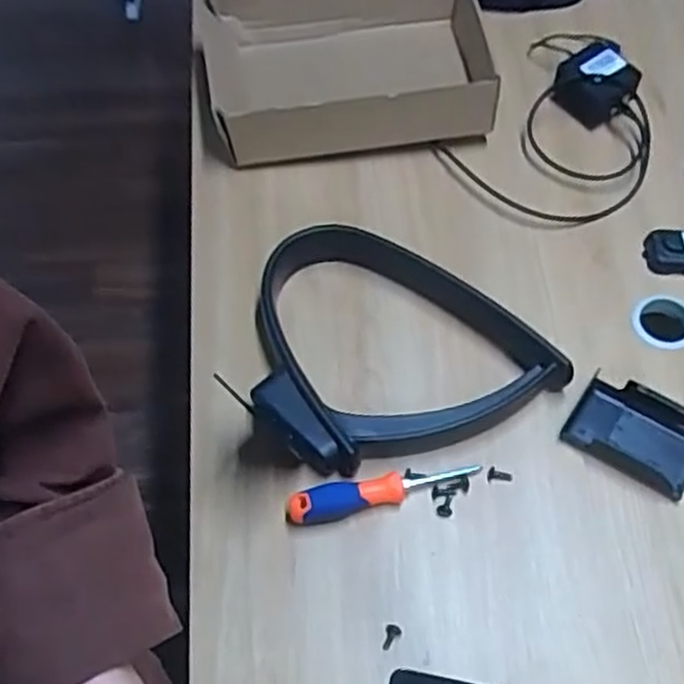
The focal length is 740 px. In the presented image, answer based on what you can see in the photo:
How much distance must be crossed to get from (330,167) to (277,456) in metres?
0.38

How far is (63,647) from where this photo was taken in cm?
33.4

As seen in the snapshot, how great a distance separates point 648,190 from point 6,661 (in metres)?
0.84

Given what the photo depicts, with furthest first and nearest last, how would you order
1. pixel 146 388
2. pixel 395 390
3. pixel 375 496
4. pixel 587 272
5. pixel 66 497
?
pixel 146 388, pixel 587 272, pixel 395 390, pixel 375 496, pixel 66 497

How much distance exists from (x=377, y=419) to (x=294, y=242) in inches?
9.00

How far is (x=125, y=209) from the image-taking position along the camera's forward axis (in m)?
2.02

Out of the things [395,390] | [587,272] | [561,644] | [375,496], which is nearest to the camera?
[561,644]

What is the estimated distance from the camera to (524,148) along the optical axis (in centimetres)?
94.7

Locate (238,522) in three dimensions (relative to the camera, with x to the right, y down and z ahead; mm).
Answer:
(-97, 170, 687)

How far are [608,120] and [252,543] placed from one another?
67.3cm

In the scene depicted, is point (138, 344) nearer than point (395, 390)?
No

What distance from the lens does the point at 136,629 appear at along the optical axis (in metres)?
0.36

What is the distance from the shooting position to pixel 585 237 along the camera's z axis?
2.870 feet

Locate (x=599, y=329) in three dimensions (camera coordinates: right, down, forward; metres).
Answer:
(0.283, -0.010, 0.820)

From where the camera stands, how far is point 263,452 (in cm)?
72.4

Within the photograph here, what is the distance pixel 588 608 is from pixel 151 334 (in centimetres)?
142.0

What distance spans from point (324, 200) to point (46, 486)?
1.949 feet

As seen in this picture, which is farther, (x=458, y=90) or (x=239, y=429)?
(x=458, y=90)

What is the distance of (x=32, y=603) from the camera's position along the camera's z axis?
333 millimetres

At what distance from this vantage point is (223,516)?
0.69 metres

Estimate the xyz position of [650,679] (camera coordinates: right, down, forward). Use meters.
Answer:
(0.266, 0.289, 0.585)

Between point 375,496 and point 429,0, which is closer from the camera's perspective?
point 375,496

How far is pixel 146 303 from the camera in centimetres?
187.3
